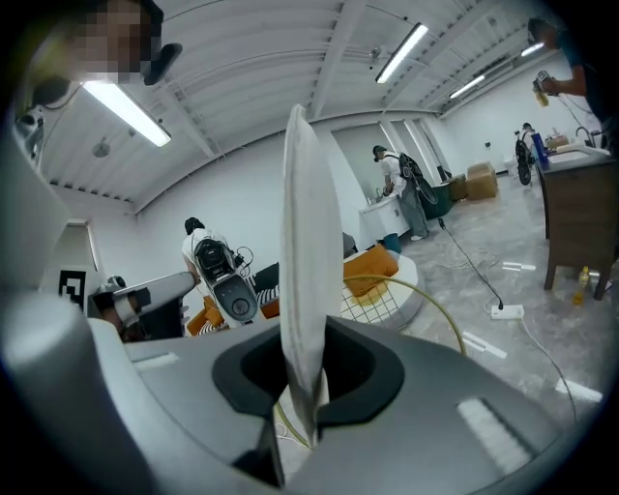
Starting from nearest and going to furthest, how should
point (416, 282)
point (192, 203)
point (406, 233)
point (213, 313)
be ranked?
point (416, 282)
point (213, 313)
point (192, 203)
point (406, 233)

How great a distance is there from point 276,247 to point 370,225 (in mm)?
1702

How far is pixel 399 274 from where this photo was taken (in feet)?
3.776

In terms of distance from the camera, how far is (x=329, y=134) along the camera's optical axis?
2506mm

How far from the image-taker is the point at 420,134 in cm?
286.4

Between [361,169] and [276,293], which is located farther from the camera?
[361,169]

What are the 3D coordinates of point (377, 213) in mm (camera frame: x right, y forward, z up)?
(1019, 2194, 498)

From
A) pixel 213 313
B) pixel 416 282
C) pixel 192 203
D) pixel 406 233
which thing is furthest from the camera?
pixel 406 233

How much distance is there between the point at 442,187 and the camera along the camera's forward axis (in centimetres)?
235.5

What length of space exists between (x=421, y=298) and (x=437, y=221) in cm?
223.6

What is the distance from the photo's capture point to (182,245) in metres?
2.114

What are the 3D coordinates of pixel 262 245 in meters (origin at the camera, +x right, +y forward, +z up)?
(-0.839, 2.370, -0.007)

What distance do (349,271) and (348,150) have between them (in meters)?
2.500

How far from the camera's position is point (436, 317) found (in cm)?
80.0

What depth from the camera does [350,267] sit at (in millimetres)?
1443

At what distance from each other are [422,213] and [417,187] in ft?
1.455

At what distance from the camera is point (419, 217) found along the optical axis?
202.7 cm

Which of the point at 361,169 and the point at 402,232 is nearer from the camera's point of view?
the point at 402,232

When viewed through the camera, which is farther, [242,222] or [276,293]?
[242,222]

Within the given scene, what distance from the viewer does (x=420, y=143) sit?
9.662ft

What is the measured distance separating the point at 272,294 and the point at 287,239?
6.575ft

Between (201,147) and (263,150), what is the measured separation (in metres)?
1.046

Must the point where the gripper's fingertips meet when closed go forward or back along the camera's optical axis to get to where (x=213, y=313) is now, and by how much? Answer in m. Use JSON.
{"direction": "forward", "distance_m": 1.620}

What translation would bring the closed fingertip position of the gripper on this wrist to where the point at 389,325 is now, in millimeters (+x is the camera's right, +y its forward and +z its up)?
(552, 804, -526)

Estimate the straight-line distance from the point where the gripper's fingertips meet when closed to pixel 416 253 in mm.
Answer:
2187

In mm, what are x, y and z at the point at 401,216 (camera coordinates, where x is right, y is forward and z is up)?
(1499, 2252, 483)

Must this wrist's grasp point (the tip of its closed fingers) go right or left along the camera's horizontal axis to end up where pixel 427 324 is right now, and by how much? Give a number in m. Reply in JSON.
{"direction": "right", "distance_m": 0.795}
